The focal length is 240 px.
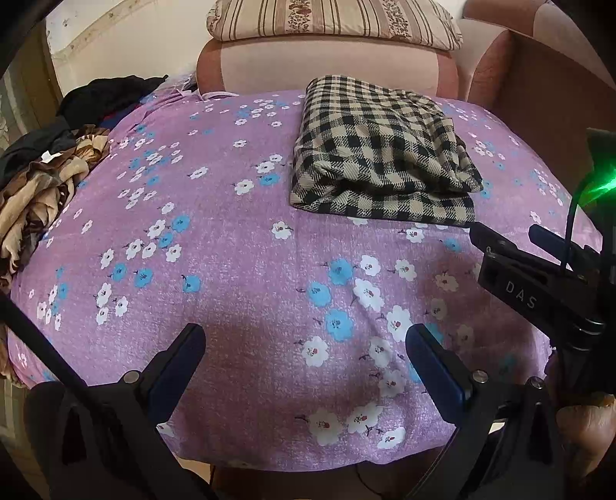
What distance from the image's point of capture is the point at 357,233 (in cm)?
21.1

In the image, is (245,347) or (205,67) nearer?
(245,347)

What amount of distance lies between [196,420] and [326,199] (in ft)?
0.729

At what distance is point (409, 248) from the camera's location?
196mm

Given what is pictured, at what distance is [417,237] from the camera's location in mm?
204

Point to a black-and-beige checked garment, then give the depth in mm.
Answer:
[380, 153], 214 mm

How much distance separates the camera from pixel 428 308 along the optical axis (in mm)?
162

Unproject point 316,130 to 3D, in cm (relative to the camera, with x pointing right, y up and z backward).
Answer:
(1.1, 13.7, -23.2)

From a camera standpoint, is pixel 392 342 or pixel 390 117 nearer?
pixel 392 342

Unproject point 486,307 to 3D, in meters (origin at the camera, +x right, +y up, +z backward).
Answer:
(0.152, -0.043, -0.155)

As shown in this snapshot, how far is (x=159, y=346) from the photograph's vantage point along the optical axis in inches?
5.92

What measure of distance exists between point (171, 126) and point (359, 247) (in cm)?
49.9

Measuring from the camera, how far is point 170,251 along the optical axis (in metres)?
0.205

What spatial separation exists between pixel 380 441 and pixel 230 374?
0.111m

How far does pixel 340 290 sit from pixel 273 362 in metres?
0.072

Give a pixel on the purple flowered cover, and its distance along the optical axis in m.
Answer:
[239, 246], 0.206 m

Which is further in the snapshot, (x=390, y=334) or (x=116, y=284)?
(x=116, y=284)

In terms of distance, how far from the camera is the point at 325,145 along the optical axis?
0.726 ft

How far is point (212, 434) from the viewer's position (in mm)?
116
